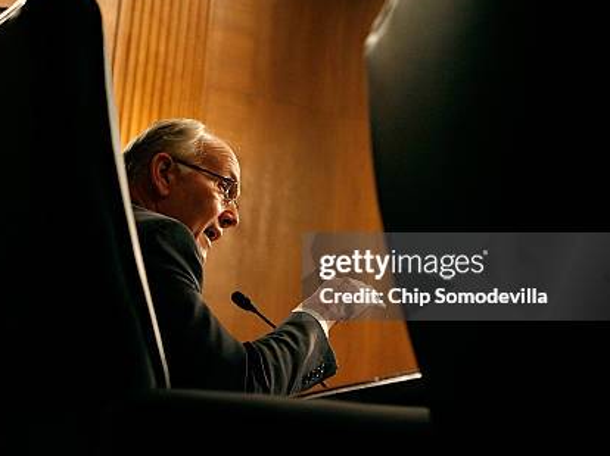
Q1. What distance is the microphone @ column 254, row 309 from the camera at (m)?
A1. 2.3 m

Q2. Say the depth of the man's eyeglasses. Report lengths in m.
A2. 2.2 m

